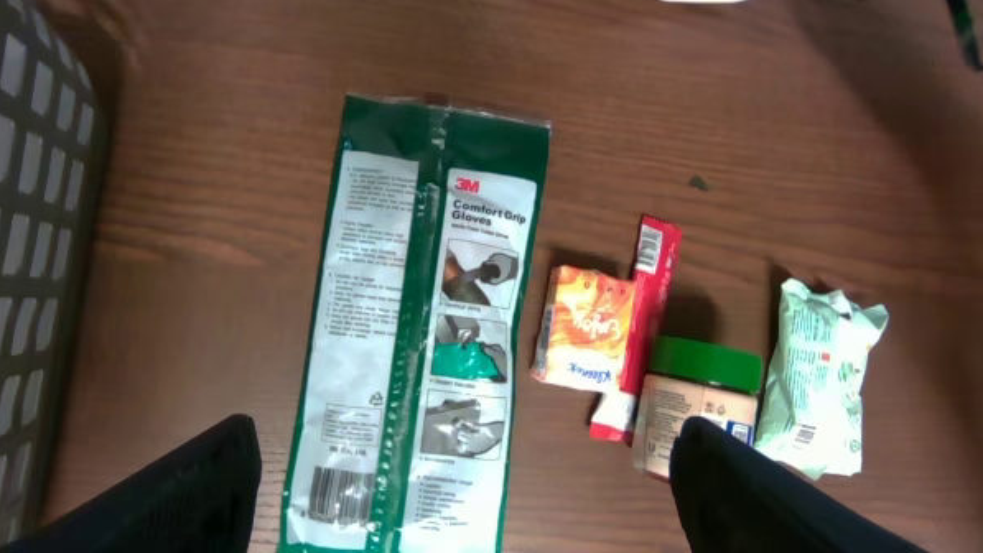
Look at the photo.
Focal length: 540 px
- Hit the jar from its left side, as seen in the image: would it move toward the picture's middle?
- No
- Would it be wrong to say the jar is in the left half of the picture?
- Yes
